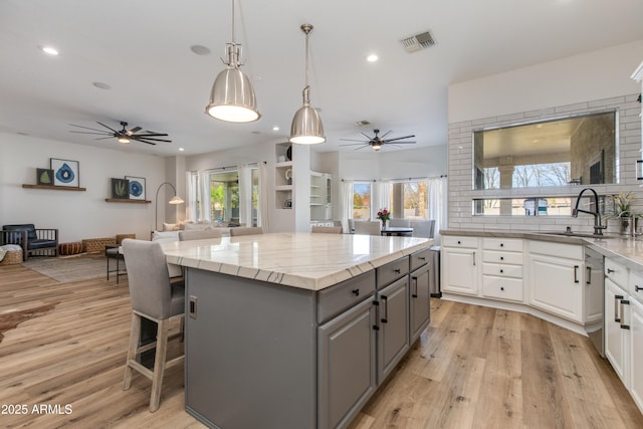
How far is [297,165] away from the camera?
6367 millimetres

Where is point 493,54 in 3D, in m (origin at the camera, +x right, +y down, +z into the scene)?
(1.83, -1.69, 3.05)

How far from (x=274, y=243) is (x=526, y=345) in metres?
2.27

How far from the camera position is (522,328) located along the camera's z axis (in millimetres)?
2762

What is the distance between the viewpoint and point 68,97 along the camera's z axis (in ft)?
13.9

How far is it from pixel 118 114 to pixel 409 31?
16.1 ft

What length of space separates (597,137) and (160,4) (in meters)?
4.37

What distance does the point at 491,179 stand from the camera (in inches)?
143

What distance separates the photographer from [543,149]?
3.36m

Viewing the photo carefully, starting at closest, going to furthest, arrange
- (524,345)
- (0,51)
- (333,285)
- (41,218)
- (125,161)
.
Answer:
1. (333,285)
2. (524,345)
3. (0,51)
4. (41,218)
5. (125,161)

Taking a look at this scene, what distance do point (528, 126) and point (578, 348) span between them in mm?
2405

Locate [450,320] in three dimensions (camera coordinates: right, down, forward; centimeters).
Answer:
(132, 109, 295)

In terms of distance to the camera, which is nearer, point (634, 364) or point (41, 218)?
point (634, 364)

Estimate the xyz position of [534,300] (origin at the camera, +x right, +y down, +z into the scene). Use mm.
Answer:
(2205, 892, 2975)

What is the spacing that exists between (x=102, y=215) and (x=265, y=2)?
26.4 feet

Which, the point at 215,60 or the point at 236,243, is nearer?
the point at 236,243

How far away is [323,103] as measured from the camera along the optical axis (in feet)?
14.8

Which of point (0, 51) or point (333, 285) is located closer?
point (333, 285)

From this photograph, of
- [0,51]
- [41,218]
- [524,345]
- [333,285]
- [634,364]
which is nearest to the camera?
[333,285]

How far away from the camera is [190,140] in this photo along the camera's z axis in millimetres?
6809

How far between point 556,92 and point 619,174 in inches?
42.0

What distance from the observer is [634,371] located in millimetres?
1546

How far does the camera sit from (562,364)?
6.95 ft
